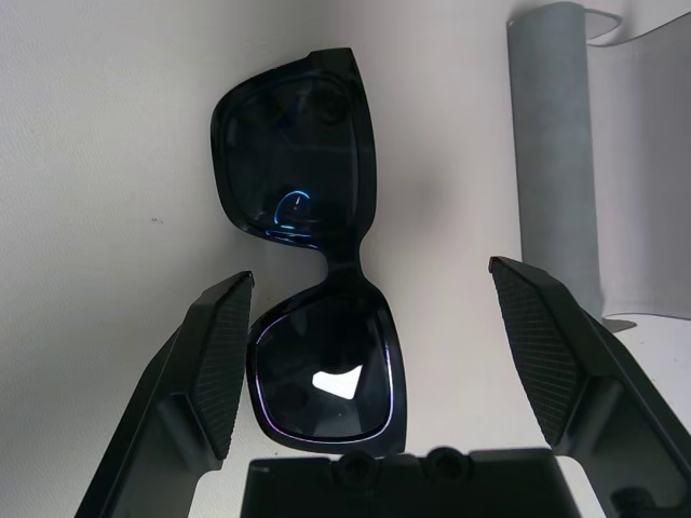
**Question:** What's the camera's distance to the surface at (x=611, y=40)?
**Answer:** 24.2 cm

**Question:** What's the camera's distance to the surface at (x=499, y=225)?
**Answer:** 20.6 cm

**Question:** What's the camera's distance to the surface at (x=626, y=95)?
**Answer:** 23.9 cm

